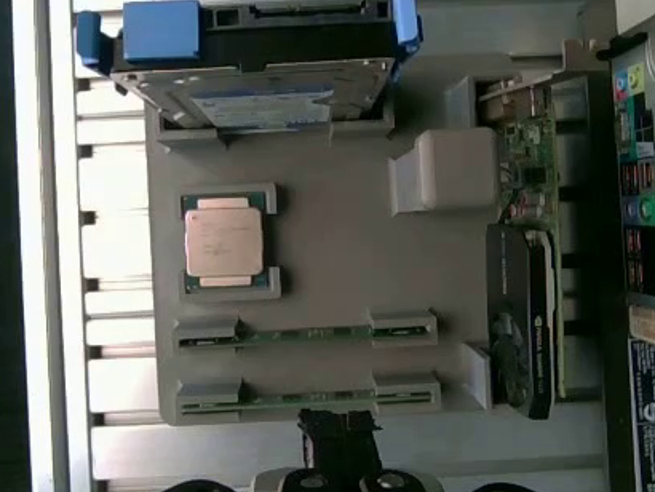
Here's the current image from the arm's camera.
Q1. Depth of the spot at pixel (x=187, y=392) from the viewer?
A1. ~13.9 in

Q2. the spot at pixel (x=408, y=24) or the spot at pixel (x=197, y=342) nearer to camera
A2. the spot at pixel (x=408, y=24)

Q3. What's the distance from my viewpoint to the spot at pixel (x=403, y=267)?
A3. ~14.4 in

